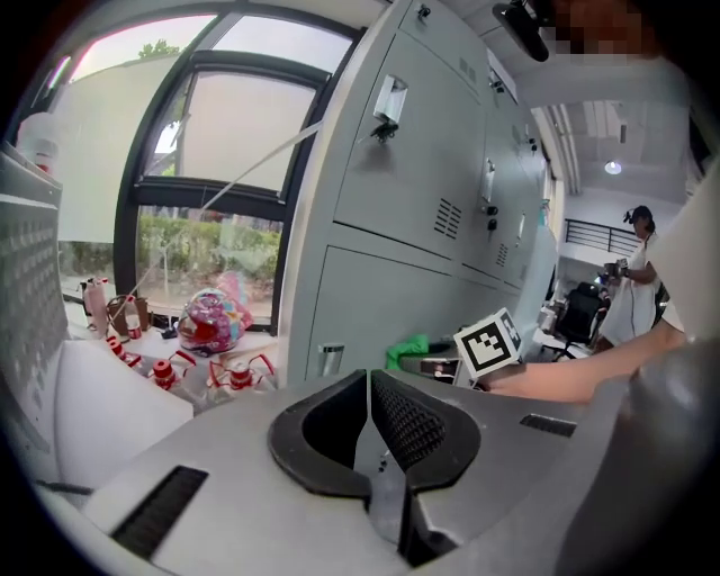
More than 0.5 m between the camera and the point at 401,187? -> nope
Report the depth value at the point at 488,357. Use metres. -> approximately 0.176 m
Work out how far the point at 491,376 is from the camera's viewpoint. Use metres. -> approximately 0.188 m
Distance of the point at 385,266 from the lens? Use metres. -> approximately 0.250 m
Estimate depth: the point at 395,315. Use metres. -> approximately 0.287 m
Which is further into the scene, the point at 414,171 or the point at 469,168? -> the point at 469,168
Q: distance between the point at 385,266 and the point at 401,187? Use metres. -> approximately 0.120 m
